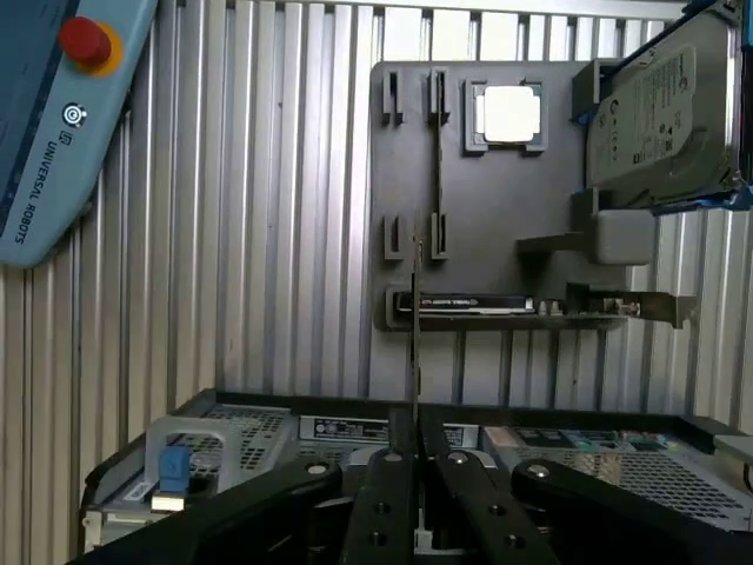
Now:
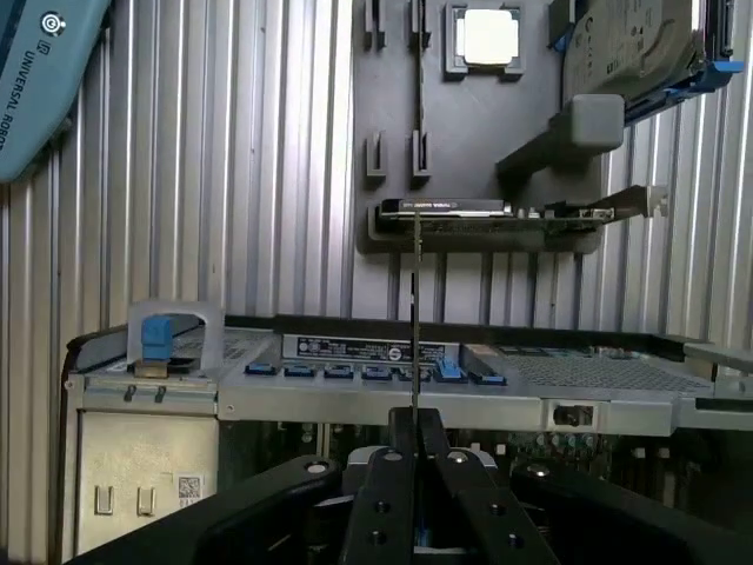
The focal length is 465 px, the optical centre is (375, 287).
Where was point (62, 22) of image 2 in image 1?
[84, 112]
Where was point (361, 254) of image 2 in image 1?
[379, 331]
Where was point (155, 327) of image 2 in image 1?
[173, 463]
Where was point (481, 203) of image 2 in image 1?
[502, 299]
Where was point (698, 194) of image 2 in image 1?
[728, 268]
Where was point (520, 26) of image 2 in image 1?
[542, 102]
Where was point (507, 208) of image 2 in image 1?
[528, 304]
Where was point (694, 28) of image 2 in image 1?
[728, 143]
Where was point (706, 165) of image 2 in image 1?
[737, 237]
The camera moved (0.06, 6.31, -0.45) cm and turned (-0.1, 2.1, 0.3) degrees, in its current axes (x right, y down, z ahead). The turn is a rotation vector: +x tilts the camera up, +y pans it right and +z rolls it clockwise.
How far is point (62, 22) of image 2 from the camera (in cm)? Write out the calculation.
Match in image 1: (84, 112)
Lens distortion: small
Without the rotation = (84, 112) rotated by (0.1, -2.1, -0.3) degrees = (59, 108)
Shift in y = 108 - 22 = 86 px
Pixels from centre = 108 - 287 = -179 px
Depth = (focal length * move down - pixels from centre * move ahead) / shift = (465 * 6.31 - (-179) * (-0.45)) / 86 = (2934.15 - 80.55) / 86 = 2853.6 / 86 = 33.2 cm
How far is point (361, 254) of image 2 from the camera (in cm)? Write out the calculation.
Match in image 1: (379, 331)
Lens distortion: small
Without the rotation = (379, 331) rotated by (0.1, -2.1, -0.3) degrees = (362, 330)
Shift in y = 330 - 254 = 76 px
Pixels from centre = 330 - 287 = 43 px
Depth = (focal length * move down - pixels from centre * move ahead) / shift = (465 * 6.31 - 43 * (-0.45)) / 76 = (2934.15 - (-19.35)) / 76 = 2953.5 / 76 = 38.9 cm
